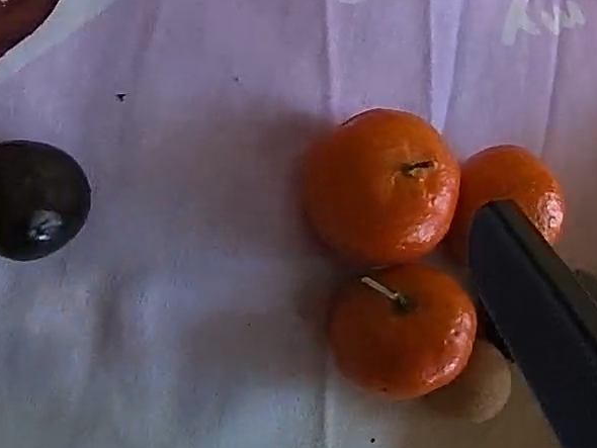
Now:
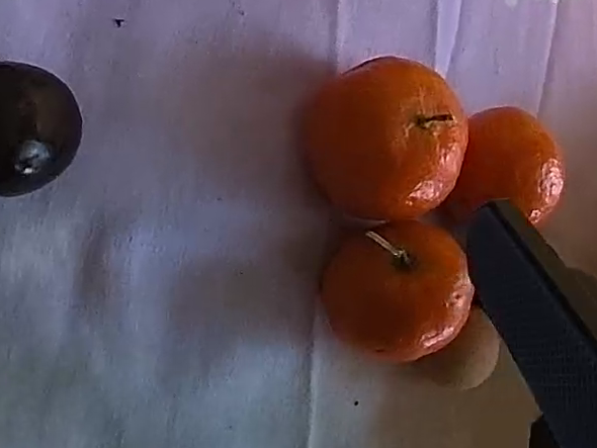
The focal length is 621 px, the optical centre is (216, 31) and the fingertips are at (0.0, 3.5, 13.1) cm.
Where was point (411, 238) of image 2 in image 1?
[408, 281]
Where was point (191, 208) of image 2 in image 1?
[200, 265]
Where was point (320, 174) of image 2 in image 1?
[319, 226]
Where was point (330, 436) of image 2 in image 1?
out of view
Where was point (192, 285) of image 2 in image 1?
[204, 336]
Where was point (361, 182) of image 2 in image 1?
[357, 231]
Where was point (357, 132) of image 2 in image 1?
[348, 184]
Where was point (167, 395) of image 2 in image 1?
[184, 437]
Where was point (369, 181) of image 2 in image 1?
[364, 229]
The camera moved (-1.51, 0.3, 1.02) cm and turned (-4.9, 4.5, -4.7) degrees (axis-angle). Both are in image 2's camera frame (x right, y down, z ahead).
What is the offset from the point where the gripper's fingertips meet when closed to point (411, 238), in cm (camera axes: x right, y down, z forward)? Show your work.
Same point in image 1: (408, 281)
Lens distortion: large, but it has little effect on this depth
Without the rotation = (408, 281) rotated by (4.9, -4.5, 4.7) degrees = (333, 229)
Shift in x = 333 - 411 = -78 px
Pixels from centre = 333 - 216 = 117 px
Depth = (focal length · move right - pixels from centre · move ahead) / shift = (621 · (-1.51) - 117 · 1.02) / (-78) = (-937.71 - 119.34) / (-78) = -1057.05 / (-78) = 13.6 cm
Right of the camera ≈ 4.6 cm
Down from the camera ≈ 4.9 cm
Offset = (right, down, depth) - fingertips = (4.6, 4.9, 13.6) - (0.0, 3.5, 13.1) = (4.6, 1.4, 0.5) cm
Between the fingers? maybe
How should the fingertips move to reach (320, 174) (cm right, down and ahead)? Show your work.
Same point in image 1: (319, 226)
Lens distortion: small
Without the rotation = (319, 226) rotated by (4.9, -4.5, 4.7) degrees = (254, 173)
Shift in x = 254 - 320 = -66 px
Pixels from centre = 254 - 216 = 38 px
Depth = (focal length · move right - pixels from centre · move ahead) / shift = (621 · (-1.51) - 38 · 1.02) / (-66) = (-937.71 - 38.76) / (-66) = -976.47 / (-66) = 14.8 cm
Right of the camera = (x - centre x) · depth / focal length = (320 - 216) · 14.8 / 621 = 2.5 cm
Down from the camera = (y - centre y) · depth / focal length = (174 - 31) · 14.8 / 621 = 3.4 cm
Offset = (right, down, depth) - fingertips = (2.5, 3.4, 14.8) - (0.0, 3.5, 13.1) = (2.5, -0.1, 1.7) cm
Between the fingers? no
